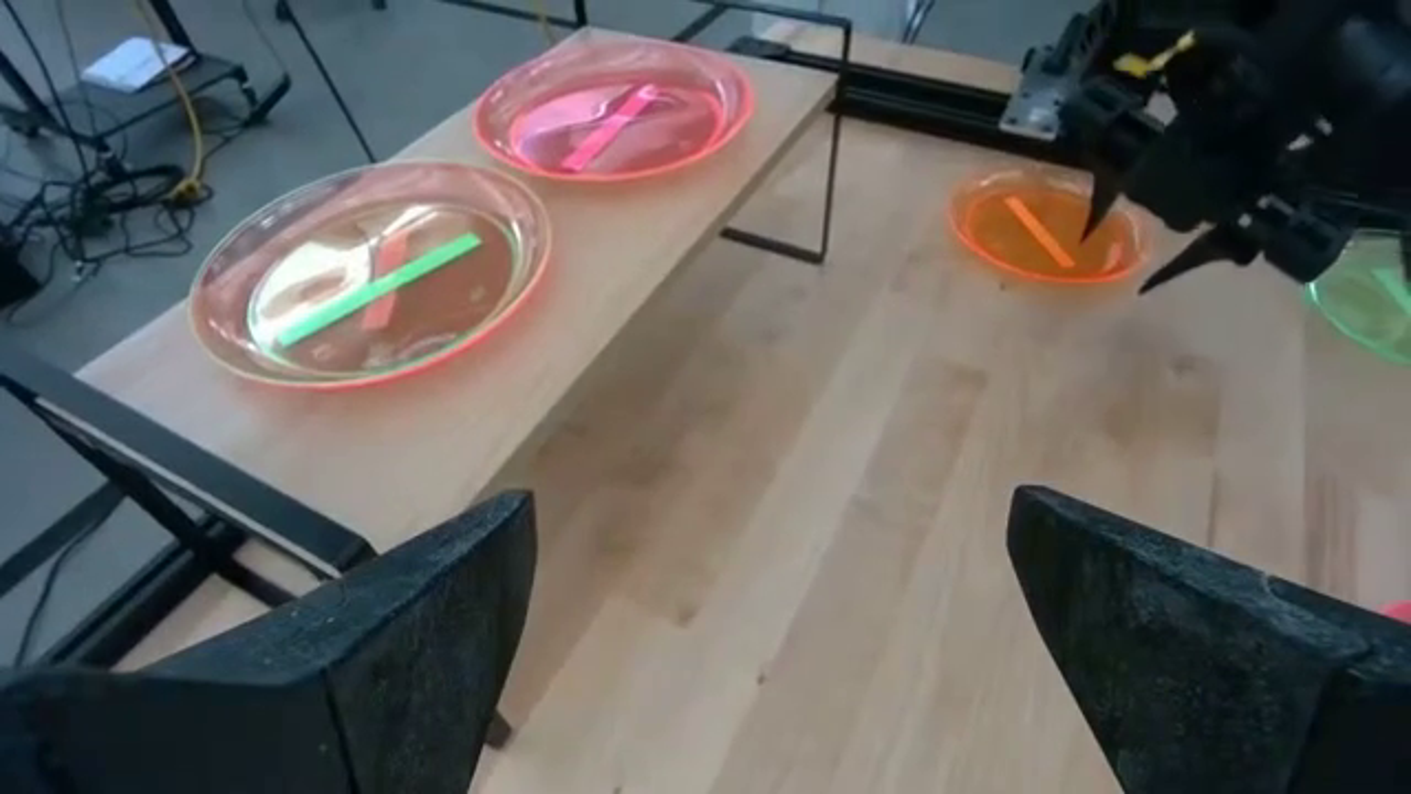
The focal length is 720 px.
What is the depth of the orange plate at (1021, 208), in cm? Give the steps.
Actual size ~ 14.8 cm
Edges: (951, 211), (1140, 242)
Size in pixels = sqrt((1140 - 951)**2 + (242 - 211)**2) = 192 px
Depth = focal length * actual size / size in pixels = 720 * 14.8 / 192 = 55.5 cm
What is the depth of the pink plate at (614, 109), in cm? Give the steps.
Actual size ~ 15.8 cm
Edges: (475, 110), (750, 110)
Size in pixels = 750 - 475 = 275 px
Depth = focal length * actual size / size in pixels = 720 * 15.8 / 275 = 41.4 cm
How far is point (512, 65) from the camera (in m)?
2.747
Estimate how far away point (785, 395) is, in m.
0.470
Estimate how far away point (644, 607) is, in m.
0.375
